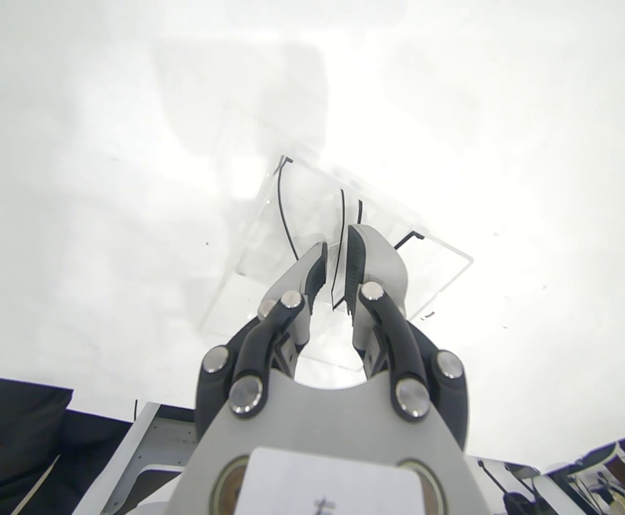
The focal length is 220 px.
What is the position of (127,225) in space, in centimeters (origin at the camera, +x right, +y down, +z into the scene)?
(-11.2, -0.8, 12.0)

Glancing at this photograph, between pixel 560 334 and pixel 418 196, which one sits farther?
pixel 560 334

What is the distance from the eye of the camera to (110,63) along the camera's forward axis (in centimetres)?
8.7

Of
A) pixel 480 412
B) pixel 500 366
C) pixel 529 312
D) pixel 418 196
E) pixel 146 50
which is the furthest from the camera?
pixel 480 412

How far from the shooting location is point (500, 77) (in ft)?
0.325

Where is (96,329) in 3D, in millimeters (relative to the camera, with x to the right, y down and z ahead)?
(-168, 63, 155)

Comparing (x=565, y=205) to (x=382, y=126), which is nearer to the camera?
(x=382, y=126)

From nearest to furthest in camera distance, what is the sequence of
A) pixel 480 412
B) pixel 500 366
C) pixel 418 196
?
pixel 418 196
pixel 500 366
pixel 480 412

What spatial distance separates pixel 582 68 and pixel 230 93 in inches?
6.33

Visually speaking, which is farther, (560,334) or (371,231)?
(560,334)

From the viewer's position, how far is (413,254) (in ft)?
0.476

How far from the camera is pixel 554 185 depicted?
12.8 cm

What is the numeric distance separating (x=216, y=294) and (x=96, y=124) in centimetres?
10.5

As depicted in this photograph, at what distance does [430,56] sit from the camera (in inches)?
3.68

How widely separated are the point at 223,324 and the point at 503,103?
21.6 centimetres

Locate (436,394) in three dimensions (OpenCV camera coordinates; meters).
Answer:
(0.030, 0.044, 0.062)

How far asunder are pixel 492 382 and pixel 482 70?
291 millimetres

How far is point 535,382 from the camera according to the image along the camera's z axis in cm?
24.6

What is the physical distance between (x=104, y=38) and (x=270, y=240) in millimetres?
104

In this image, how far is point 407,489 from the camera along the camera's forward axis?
1.67 inches

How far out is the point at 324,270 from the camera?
110 mm

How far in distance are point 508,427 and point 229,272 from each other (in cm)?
42.8

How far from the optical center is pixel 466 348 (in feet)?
0.667
